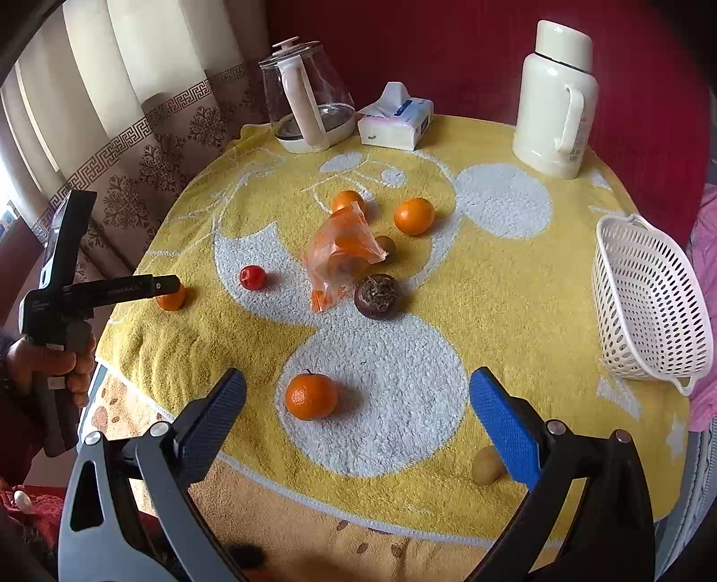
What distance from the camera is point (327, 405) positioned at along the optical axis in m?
0.179

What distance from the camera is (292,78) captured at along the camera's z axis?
27.5 centimetres

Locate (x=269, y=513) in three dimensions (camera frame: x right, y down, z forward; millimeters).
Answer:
(-67, 172, 156)

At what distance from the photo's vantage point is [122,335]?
0.870 ft

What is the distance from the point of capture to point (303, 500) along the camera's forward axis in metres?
0.160

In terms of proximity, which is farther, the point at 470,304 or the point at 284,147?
the point at 284,147

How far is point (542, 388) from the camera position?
0.579ft

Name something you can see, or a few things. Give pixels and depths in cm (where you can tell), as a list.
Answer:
- orange plastic bag (342, 252): 22.4 cm
- tissue pack (397, 120): 34.9 cm
- white basket (649, 305)
- glass kettle (311, 112)
- small yellowish fruit (485, 466): 14.1 cm
- dark round fruit (377, 295): 22.7 cm

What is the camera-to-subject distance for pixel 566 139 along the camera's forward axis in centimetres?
23.4

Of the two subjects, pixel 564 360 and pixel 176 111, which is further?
pixel 176 111

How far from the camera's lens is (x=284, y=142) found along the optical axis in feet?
1.366

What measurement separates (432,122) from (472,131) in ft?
0.251

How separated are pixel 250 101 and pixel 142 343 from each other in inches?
33.22

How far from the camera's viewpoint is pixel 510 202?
0.284m

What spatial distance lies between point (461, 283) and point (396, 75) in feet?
2.706

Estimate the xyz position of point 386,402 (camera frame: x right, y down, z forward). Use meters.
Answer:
(0.023, 0.083, 0.198)

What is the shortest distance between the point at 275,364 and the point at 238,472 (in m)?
0.103

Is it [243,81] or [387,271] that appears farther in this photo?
[243,81]
